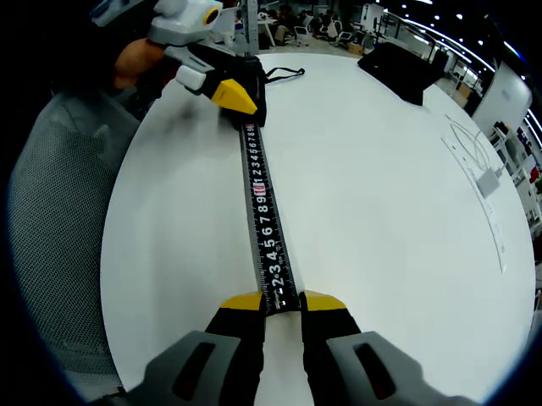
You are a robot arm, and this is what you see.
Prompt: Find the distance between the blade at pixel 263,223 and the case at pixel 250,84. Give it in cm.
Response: about 15.2 centimeters

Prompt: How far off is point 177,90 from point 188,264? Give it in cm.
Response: about 39.5 centimeters

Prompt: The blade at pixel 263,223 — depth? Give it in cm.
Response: about 13.9 centimeters

